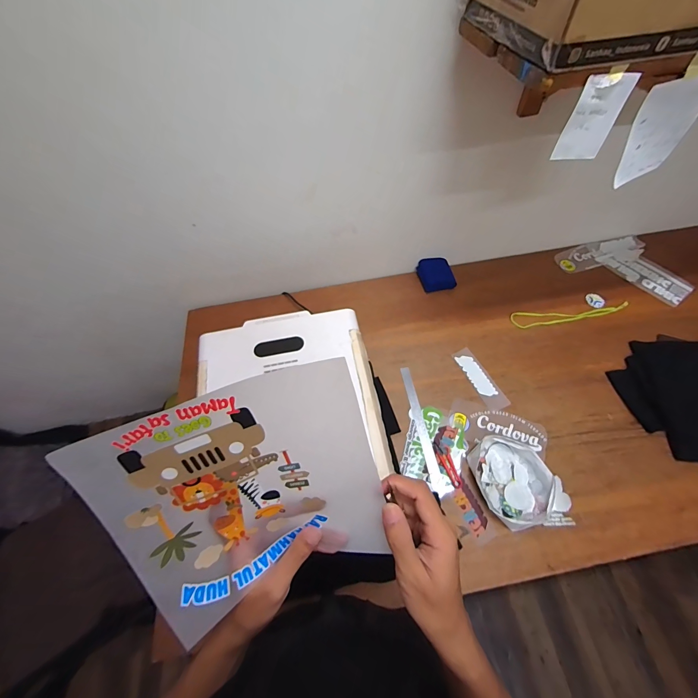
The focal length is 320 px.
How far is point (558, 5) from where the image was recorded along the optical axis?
0.38m

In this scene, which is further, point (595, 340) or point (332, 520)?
point (595, 340)

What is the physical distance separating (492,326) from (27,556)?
1443mm

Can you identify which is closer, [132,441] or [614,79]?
[132,441]

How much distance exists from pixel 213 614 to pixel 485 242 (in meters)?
1.17

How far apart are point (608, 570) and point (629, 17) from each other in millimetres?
1780

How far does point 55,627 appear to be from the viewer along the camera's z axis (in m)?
0.80

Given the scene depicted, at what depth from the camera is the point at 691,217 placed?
3.936ft

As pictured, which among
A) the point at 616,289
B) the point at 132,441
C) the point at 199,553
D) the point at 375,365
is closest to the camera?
the point at 132,441

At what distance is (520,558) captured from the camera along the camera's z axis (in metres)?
0.70

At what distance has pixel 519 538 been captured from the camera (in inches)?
28.08

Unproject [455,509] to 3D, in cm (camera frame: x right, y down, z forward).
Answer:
(25.0, 37.8, 75.5)

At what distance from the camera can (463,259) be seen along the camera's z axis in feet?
3.71

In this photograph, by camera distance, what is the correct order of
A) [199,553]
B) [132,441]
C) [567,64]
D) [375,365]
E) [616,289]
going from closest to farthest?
1. [132,441]
2. [199,553]
3. [567,64]
4. [375,365]
5. [616,289]

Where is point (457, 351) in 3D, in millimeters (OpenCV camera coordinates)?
(325, 7, 965)

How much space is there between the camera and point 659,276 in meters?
1.09

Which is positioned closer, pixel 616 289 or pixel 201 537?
pixel 201 537

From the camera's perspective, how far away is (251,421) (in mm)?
247

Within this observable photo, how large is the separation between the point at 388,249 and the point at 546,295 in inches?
21.32

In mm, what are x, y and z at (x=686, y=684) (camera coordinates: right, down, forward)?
(1194, 1187, 1135)

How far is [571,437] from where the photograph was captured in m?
0.82

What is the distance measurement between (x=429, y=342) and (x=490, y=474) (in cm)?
40.1

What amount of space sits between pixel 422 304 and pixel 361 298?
20.7 centimetres
